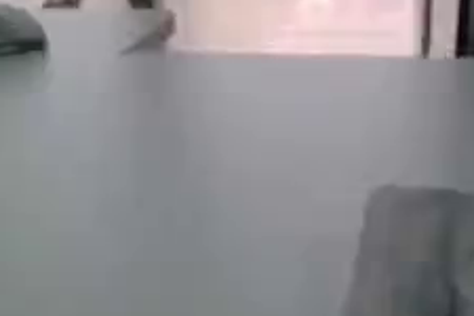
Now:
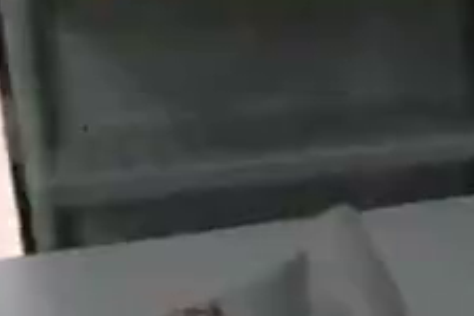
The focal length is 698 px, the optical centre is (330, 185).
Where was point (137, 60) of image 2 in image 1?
out of view
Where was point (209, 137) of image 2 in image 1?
out of view
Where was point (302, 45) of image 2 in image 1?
out of view
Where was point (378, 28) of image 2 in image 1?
out of view
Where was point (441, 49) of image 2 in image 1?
out of view
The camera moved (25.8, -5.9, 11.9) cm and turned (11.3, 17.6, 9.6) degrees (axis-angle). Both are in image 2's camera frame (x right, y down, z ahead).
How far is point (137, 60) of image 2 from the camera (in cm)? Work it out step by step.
Match in image 1: out of view, so can't triangulate
Estimated depth ≈ 138.4 cm
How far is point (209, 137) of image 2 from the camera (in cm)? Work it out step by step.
Match in image 1: out of view, so can't triangulate
Estimated depth ≈ 127.6 cm
